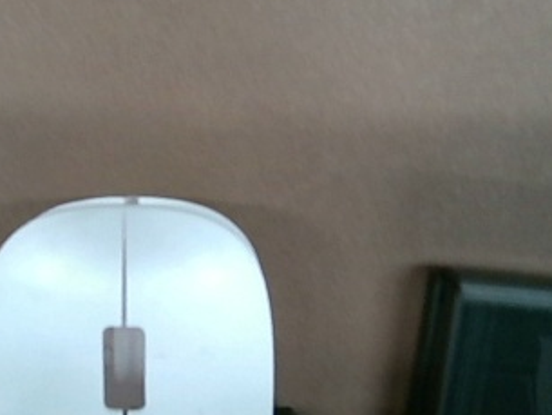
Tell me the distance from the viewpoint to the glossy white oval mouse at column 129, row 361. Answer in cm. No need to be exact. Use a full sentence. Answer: The glossy white oval mouse at column 129, row 361 has a depth from the camera of 13 centimeters.
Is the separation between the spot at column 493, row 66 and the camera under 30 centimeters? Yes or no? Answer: yes
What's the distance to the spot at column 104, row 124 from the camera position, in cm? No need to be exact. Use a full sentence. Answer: Relative to the camera, the spot at column 104, row 124 sits at a depth of 14 centimeters.
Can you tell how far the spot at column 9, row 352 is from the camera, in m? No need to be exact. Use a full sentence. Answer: Along the camera's viewing axis, the spot at column 9, row 352 is 0.13 meters out.
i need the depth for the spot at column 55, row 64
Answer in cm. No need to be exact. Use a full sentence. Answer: The range from the camera to the spot at column 55, row 64 is 14 centimeters.
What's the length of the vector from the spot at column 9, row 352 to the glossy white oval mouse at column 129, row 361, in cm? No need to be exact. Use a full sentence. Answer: Measured in 3D, the distance from the spot at column 9, row 352 to the glossy white oval mouse at column 129, row 361 is 2 centimeters.
